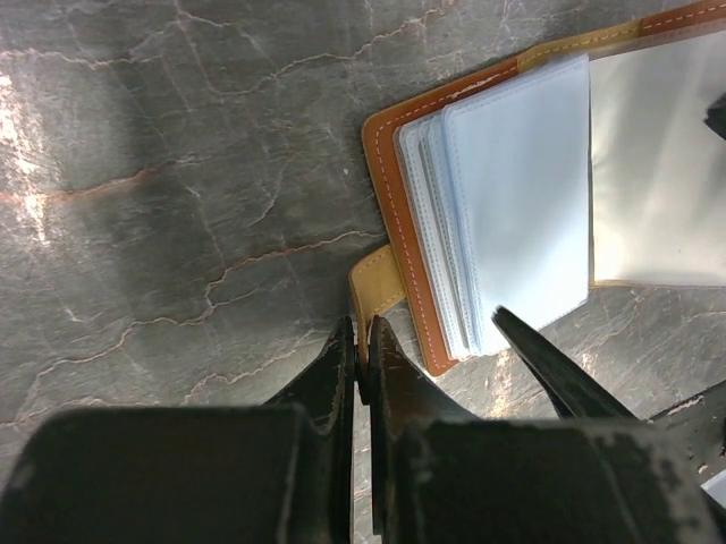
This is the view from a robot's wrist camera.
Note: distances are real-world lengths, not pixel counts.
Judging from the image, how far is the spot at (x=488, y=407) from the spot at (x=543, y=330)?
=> 4.4 cm
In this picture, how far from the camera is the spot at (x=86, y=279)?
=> 11.0 cm
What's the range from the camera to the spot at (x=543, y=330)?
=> 20.4 cm
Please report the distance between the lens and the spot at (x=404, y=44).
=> 12.6 cm
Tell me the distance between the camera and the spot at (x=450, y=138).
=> 12.6 cm
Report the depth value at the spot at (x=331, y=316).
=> 14.8 cm
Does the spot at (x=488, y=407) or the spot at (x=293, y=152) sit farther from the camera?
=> the spot at (x=488, y=407)
